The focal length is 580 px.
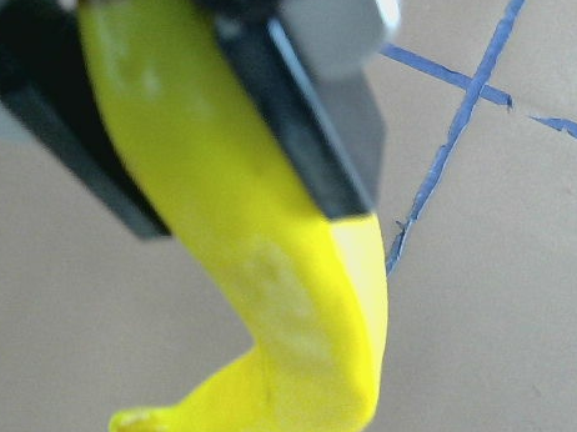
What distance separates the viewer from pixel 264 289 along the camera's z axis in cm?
11.7

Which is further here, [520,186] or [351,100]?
[520,186]

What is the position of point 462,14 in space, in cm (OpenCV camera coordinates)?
(12.0, -13.9, 40.1)

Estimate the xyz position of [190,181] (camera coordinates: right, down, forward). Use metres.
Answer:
(-0.018, -0.006, 0.104)

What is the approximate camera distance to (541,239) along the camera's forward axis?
35.5 centimetres

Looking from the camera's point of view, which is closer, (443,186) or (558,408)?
(558,408)

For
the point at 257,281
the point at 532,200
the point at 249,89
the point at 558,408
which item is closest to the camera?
the point at 249,89

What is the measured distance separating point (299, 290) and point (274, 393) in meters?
0.039

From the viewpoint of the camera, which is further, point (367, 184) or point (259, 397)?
point (259, 397)

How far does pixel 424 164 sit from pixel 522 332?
11.8 centimetres

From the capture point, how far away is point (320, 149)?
94mm

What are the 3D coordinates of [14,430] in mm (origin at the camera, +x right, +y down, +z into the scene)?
(-158, 124, 330)

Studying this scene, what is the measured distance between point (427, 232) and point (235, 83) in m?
0.284

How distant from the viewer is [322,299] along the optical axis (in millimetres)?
117

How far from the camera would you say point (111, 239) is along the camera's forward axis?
361 millimetres

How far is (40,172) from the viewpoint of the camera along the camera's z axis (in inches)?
14.75

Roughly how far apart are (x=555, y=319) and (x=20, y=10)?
33.2cm

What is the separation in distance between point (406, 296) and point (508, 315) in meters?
0.061

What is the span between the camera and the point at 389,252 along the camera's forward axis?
355 millimetres

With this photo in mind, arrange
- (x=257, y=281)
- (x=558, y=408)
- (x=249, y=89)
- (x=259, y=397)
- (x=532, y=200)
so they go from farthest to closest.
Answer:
(x=532, y=200) → (x=558, y=408) → (x=259, y=397) → (x=257, y=281) → (x=249, y=89)

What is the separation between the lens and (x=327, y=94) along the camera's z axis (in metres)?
0.092

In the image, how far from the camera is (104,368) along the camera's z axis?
0.339 meters
